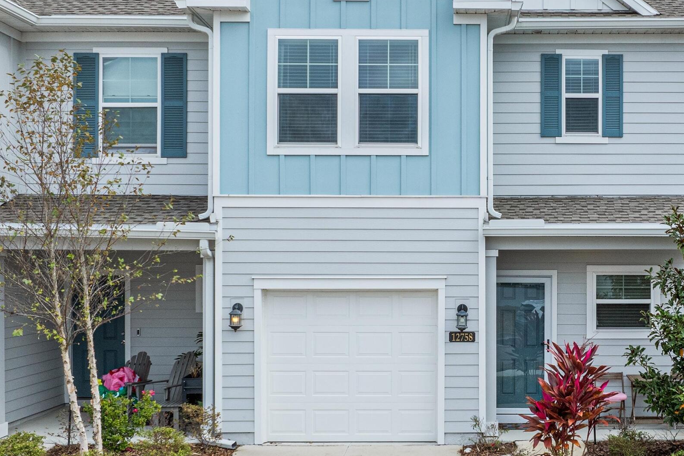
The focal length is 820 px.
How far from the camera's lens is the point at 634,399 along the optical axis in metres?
10.8

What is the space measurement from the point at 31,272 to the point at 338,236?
12.3ft

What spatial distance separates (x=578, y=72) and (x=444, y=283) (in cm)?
397

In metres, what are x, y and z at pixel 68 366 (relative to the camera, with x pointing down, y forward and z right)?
(1.51, 9.37, -2.95)

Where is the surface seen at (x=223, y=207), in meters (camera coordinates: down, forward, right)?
(-0.27, 10.74, -1.49)

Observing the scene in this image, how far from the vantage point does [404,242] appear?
34.6 ft

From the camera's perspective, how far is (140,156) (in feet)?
39.3

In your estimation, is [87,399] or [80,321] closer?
[80,321]

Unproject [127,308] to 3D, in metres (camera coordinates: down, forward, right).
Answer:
(1.20, 12.69, -3.15)

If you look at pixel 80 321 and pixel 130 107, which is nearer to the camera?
pixel 80 321

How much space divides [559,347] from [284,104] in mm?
4605

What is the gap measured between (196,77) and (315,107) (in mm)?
2265

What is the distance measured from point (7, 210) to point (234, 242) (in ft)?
9.94

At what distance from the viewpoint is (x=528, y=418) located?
329 inches

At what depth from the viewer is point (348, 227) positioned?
10605 mm

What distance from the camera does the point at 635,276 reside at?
11445mm

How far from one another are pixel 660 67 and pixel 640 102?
61 centimetres

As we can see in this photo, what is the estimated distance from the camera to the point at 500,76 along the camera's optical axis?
1198 centimetres

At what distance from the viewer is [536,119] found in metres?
11.9

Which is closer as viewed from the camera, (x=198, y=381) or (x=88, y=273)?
(x=88, y=273)

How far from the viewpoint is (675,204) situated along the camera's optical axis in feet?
36.6
